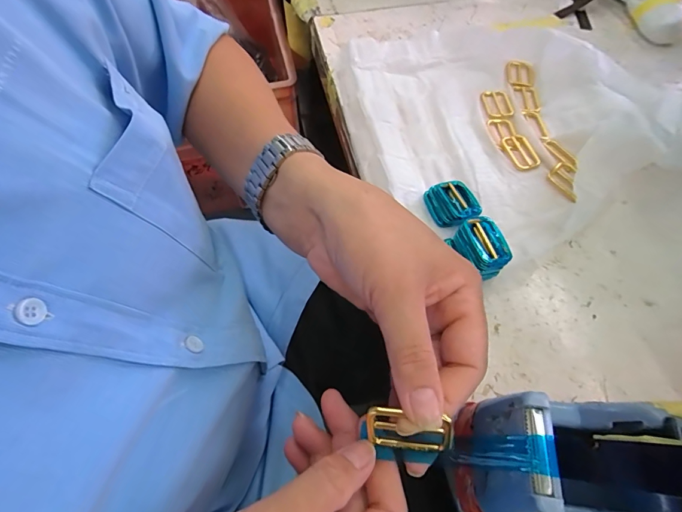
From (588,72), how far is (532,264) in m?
0.274

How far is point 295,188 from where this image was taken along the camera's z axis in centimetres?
23.2

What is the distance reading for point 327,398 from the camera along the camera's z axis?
235 millimetres

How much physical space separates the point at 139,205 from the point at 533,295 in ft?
1.009

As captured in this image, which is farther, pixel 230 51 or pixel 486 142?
pixel 486 142

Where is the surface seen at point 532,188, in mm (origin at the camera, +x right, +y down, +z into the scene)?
(193, -68, 392)

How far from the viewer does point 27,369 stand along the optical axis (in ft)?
0.516

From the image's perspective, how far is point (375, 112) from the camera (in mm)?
431

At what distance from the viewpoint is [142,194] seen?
0.196 m

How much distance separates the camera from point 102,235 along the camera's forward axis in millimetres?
179

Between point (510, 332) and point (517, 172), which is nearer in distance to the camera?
point (510, 332)

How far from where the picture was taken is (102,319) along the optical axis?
181 millimetres

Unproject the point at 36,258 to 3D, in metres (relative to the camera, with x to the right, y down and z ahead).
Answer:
(-0.123, 0.001, 0.156)

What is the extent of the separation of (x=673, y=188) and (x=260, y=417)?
446 mm

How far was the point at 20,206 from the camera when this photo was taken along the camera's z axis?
15.0cm

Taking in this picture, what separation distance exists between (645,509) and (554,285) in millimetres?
180

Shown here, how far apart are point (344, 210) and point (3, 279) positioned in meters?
0.147

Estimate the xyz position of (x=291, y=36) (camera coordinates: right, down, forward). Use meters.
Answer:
(-0.130, -0.577, 1.018)

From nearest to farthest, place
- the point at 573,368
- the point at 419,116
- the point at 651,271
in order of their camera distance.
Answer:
1. the point at 573,368
2. the point at 651,271
3. the point at 419,116

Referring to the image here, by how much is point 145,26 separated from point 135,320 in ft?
0.671

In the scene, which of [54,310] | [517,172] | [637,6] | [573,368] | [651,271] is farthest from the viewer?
[637,6]

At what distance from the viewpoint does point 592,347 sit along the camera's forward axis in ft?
1.020
